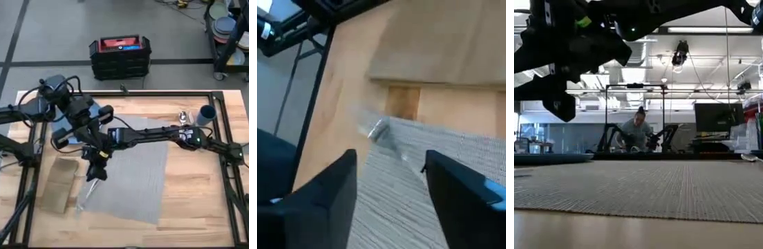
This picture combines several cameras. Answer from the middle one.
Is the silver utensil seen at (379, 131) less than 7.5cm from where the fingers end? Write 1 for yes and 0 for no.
0
